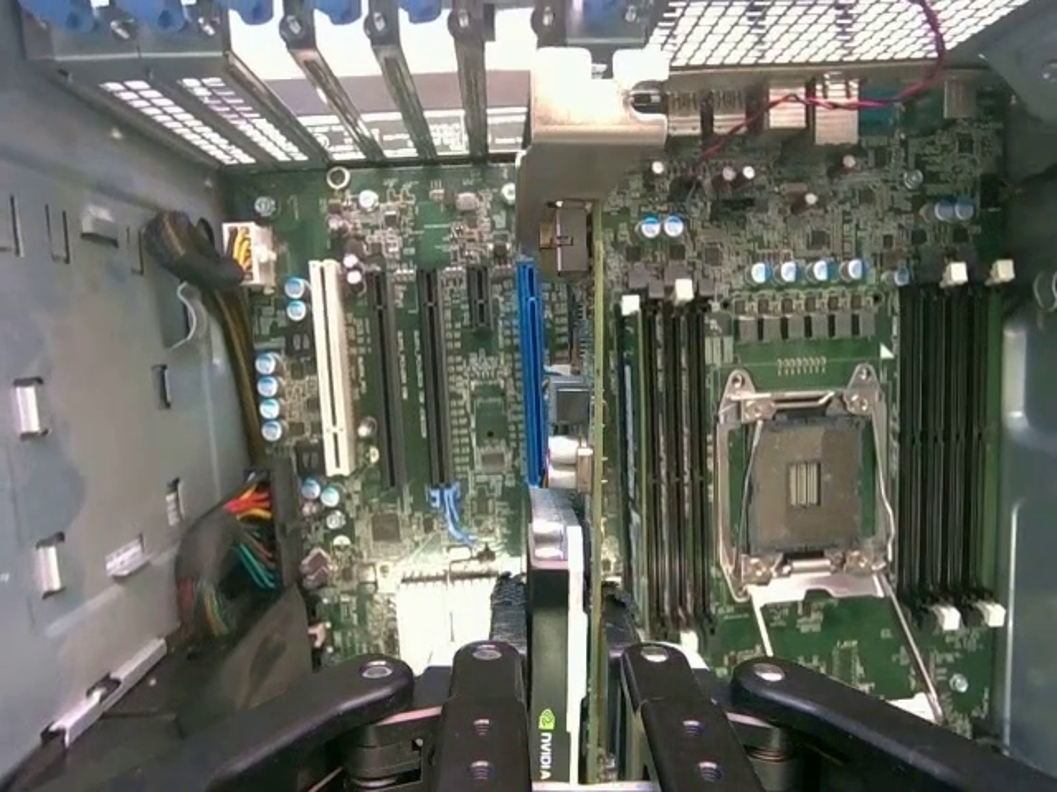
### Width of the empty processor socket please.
5.1 centimeters

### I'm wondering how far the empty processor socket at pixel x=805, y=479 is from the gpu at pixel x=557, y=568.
19.2 centimeters

